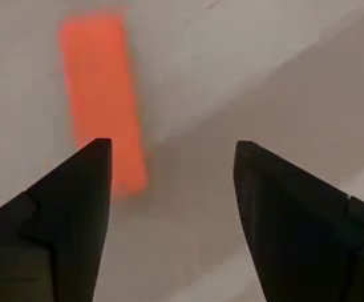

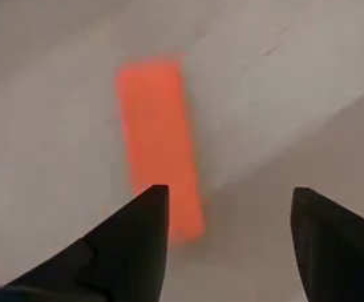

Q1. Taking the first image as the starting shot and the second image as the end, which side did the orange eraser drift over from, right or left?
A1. left

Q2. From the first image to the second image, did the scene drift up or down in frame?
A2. down

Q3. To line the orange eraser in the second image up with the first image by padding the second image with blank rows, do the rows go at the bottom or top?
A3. bottom

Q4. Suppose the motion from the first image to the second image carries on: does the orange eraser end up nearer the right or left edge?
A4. right

